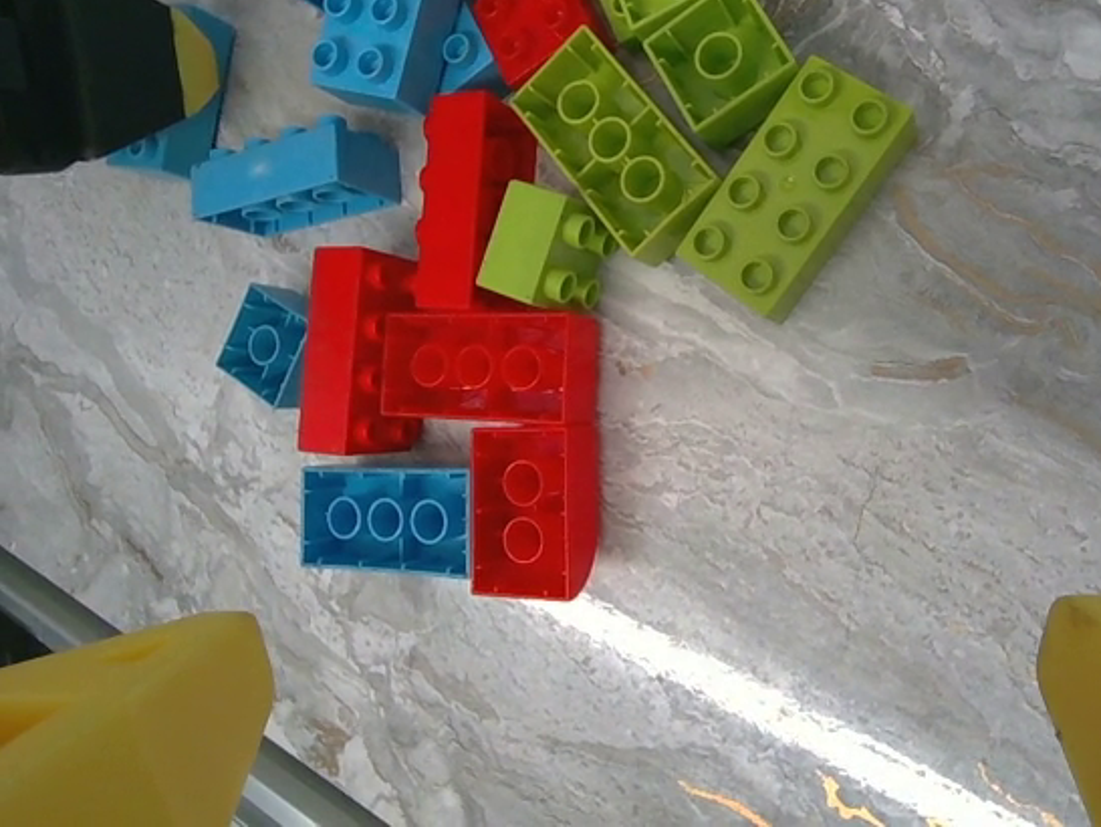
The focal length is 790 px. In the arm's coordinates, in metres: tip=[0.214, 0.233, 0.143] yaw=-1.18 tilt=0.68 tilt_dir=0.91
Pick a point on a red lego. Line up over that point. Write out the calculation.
Red lego: pixel (478, 142)
Where the gripper would land: (834, 531)
Gap right in the image ≈ -0.088 m
Gap up in the image ≈ 0.111 m
Image right, in the arm's axes = (cos(yaw), sin(yaw)) = (cos(-1.18), sin(-1.18)) = (0.381, -0.925)
Image up, in the arm's axes = (-sin(yaw), cos(yaw)) = (0.925, 0.381)
Move = gap right × image right + gap up × image up = -0.088 × (0.381, -0.925) + 0.111 × (0.925, 0.381) = (0.069, 0.124) m
New position = tip + move = (0.214, 0.233) + (0.069, 0.124) = (0.283, 0.357) m
Length of the move = √(0.069² + 0.124²) = 0.142 m
Lined up before moving (within 0.02 m)? 0.142 ≥ 0.02, so no
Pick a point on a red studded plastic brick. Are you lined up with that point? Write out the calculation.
Red studded plastic brick: pixel (357, 283)
Where the gripper would land: (834, 531)
Gap right in the image ≈ -0.131 m
Gap up in the image ≈ 0.075 m
Image right, in the arm's axes = (cos(yaw), sin(yaw)) = (cos(-1.18), sin(-1.18)) = (0.381, -0.925)
Image up, in the arm's axes = (-sin(yaw), cos(yaw)) = (0.925, 0.381)
Move = gap right × image right + gap up × image up = -0.131 × (0.381, -0.925) + 0.075 × (0.925, 0.381) = (0.019, 0.150) m
New position = tip + move = (0.214, 0.233) + (0.019, 0.150) = (0.233, 0.383) m
Length of the move = √(0.019² + 0.150²) = 0.151 m
Lined up (within 0.02 m)? 0.151 ≥ 0.02, so no
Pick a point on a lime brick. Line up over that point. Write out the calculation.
Lime brick: pixel (811, 170)
Where the gripper would land: (834, 531)
Gap right in the image ≈ 0.003 m
Gap up in the image ≈ 0.092 m
Image right, in the arm's axes = (cos(yaw), sin(yaw)) = (cos(-1.18), sin(-1.18)) = (0.381, -0.925)
Image up, in the arm's axes = (-sin(yaw), cos(yaw)) = (0.925, 0.381)
Move = gap right × image right + gap up × image up = 0.003 × (0.381, -0.925) + 0.092 × (0.925, 0.381) = (0.086, 0.032) m
New position = tip + move = (0.214, 0.233) + (0.086, 0.032) = (0.300, 0.265) m
Length of the move = √(0.086² + 0.032²) = 0.092 m
Lined up before moving (within 0.02 m)? 0.092 ≥ 0.02, so no
